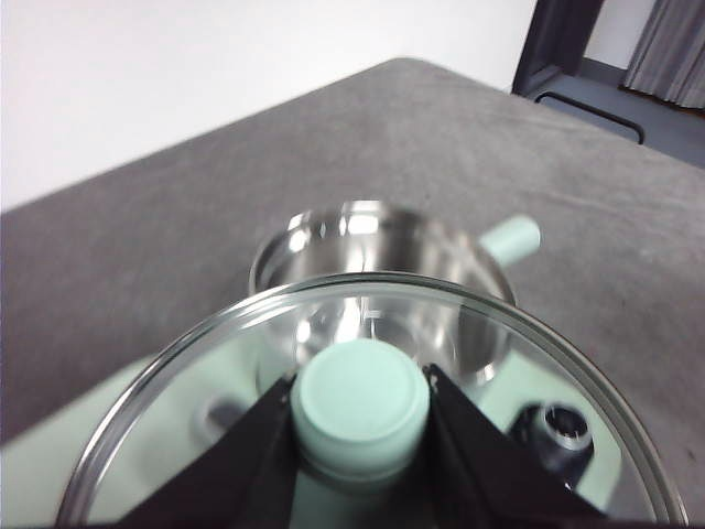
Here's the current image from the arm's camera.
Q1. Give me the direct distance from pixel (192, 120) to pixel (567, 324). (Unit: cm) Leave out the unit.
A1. 50.3

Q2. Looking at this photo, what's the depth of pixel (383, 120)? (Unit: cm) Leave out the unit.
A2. 74.0

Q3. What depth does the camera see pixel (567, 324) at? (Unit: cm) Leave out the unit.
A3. 48.3

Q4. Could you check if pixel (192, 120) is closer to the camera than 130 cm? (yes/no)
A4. Yes

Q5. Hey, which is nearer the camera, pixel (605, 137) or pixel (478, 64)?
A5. pixel (605, 137)

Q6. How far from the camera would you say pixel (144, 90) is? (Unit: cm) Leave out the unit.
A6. 56.8

